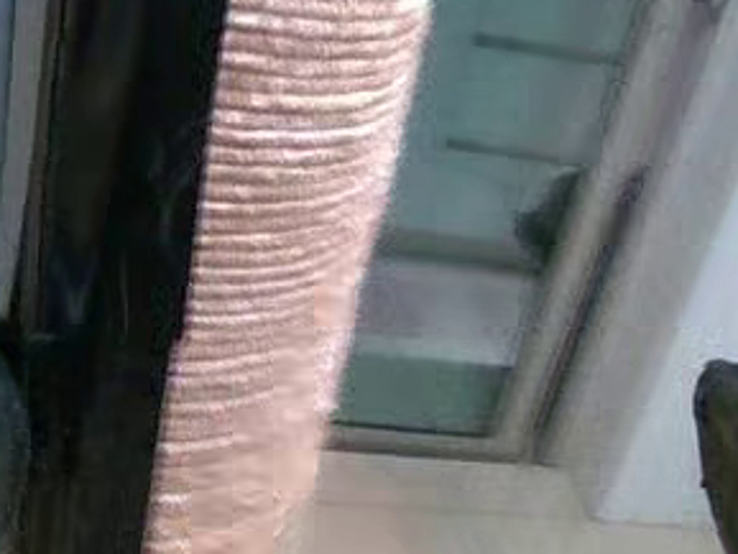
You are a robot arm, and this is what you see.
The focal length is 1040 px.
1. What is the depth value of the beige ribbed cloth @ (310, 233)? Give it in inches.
3.8 inches
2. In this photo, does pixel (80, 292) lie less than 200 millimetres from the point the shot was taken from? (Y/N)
Y
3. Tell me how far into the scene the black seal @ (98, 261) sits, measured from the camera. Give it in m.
0.080 metres
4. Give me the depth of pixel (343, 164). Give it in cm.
9.3 centimetres
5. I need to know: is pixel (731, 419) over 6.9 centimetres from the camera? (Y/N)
Y
